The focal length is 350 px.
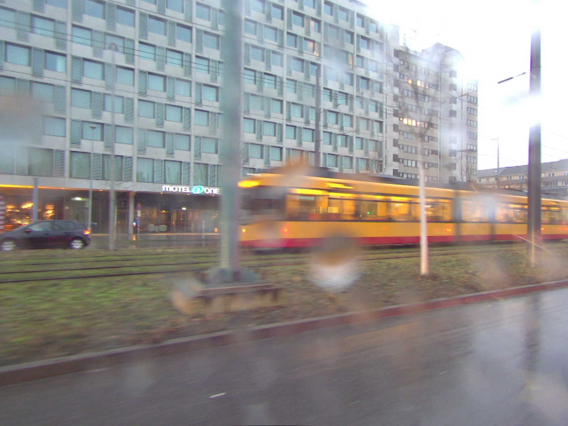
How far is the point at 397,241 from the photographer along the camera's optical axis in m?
20.3

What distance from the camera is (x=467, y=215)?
65.7 ft

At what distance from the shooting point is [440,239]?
18.6m

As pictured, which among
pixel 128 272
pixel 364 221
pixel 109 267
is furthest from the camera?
pixel 364 221

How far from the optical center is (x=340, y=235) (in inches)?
587

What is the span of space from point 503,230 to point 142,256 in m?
21.1

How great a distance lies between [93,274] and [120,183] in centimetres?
2868

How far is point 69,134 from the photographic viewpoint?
104 feet

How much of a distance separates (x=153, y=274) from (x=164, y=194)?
32.0 metres

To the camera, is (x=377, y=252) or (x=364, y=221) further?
(x=364, y=221)

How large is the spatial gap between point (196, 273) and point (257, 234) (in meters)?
5.34

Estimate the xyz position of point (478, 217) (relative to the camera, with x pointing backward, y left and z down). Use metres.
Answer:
(-20.40, -11.21, 0.26)

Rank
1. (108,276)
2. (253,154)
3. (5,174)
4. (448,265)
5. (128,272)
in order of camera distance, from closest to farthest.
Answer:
(108,276), (128,272), (448,265), (5,174), (253,154)

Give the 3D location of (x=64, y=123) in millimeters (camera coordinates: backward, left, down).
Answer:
(-31288, 19932, -7782)

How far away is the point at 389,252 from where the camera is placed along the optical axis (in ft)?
43.2

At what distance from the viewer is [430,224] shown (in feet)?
59.3

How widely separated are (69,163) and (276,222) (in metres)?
27.1

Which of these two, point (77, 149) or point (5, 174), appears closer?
point (5, 174)

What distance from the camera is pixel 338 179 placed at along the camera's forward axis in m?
15.0

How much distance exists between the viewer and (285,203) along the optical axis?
1408cm

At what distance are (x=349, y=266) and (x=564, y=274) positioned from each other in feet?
17.5

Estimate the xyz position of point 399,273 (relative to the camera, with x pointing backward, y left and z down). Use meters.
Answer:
(-8.56, -2.82, 1.41)

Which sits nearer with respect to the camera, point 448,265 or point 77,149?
point 448,265
